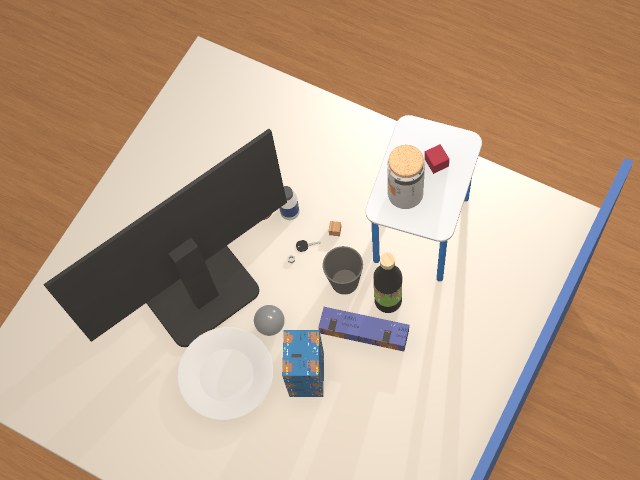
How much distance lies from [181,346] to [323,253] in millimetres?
375

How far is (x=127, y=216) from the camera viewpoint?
2.428 metres

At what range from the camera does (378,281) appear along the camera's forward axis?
2159 mm

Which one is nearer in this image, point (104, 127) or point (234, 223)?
point (234, 223)

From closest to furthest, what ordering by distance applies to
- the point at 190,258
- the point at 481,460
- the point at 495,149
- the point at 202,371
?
the point at 481,460
the point at 190,258
the point at 202,371
the point at 495,149

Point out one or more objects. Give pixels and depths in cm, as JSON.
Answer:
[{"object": "cup", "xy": [343, 269], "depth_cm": 233.4}, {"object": "bottle", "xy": [387, 284], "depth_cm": 215.3}]

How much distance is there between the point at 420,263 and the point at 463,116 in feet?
3.190

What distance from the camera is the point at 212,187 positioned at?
199.1 centimetres

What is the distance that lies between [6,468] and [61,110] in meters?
1.113

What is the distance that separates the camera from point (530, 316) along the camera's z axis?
2.268 meters

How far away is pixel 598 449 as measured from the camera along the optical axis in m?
2.756

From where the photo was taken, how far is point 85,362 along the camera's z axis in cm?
229.2

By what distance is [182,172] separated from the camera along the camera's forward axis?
2.465 metres

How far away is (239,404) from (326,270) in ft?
1.111

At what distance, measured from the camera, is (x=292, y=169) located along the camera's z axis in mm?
2449

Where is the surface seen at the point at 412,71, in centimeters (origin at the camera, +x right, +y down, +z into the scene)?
(28.6, -52.1, 325.8)

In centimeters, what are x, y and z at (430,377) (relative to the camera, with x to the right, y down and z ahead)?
(23.4, 29.1, 222.8)

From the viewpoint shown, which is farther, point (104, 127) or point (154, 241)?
point (104, 127)
